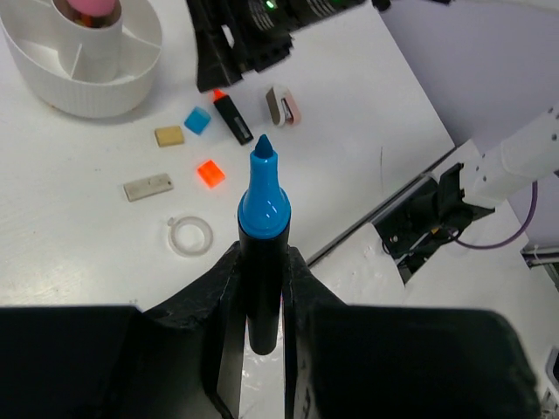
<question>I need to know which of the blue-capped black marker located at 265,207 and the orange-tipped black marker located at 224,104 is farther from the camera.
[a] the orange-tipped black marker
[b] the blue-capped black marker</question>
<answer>a</answer>
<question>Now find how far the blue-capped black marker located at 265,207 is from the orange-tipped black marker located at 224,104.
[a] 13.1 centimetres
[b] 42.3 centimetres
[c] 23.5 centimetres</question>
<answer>b</answer>
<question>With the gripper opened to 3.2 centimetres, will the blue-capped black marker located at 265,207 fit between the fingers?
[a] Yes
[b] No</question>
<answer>a</answer>
